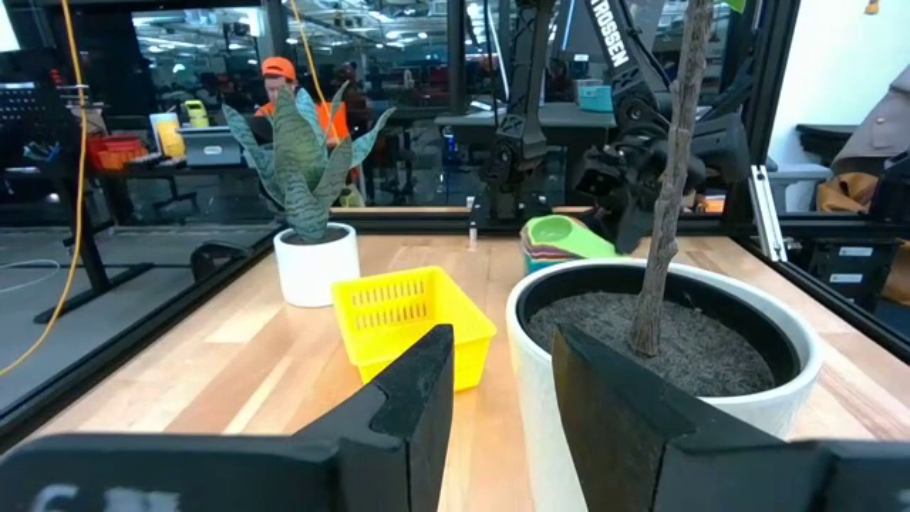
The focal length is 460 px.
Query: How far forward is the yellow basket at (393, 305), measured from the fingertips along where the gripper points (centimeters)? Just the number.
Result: 33.4
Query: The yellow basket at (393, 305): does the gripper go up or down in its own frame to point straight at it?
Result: down
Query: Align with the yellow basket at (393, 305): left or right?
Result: left
